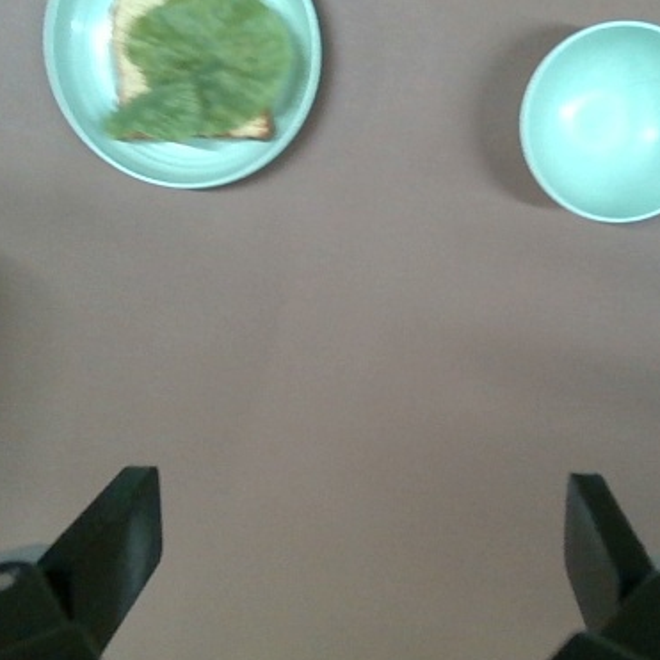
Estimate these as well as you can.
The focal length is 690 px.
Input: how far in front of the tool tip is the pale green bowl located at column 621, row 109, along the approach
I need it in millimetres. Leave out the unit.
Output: 356
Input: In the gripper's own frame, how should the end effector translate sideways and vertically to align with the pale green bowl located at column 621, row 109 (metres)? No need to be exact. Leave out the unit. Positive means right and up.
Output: [+0.17, +0.13]
